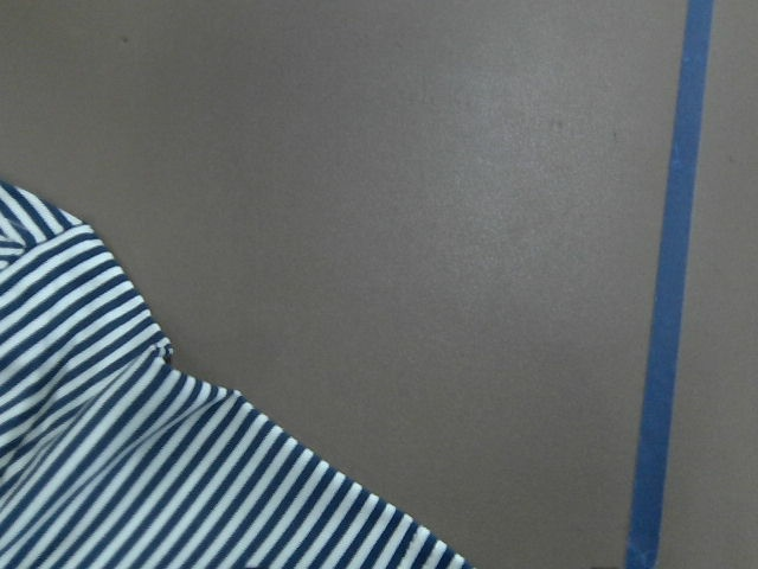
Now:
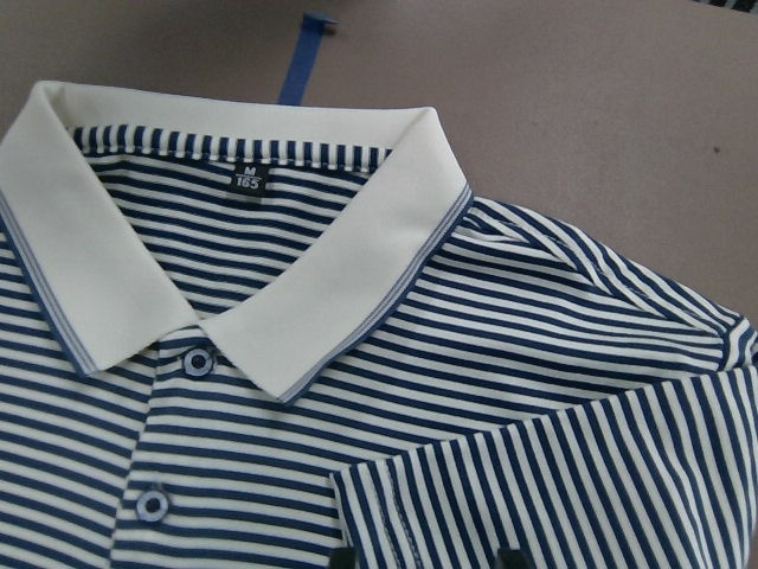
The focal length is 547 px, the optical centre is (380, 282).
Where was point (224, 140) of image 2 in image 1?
out of view
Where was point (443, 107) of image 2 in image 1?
out of view
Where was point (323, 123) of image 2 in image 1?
out of view
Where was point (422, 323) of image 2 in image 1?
out of view
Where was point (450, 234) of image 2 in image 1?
out of view
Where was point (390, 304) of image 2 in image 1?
out of view
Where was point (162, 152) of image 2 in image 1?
out of view
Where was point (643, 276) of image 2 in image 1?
out of view
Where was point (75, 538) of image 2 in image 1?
out of view
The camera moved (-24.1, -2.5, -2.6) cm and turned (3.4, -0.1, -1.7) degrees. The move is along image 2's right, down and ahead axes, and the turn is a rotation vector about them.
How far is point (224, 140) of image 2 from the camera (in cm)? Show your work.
In image 1: out of view, so can't triangulate
Depth ≈ 22.5 cm
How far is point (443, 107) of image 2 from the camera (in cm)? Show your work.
In image 1: out of view, so can't triangulate
Depth ≈ 24.2 cm
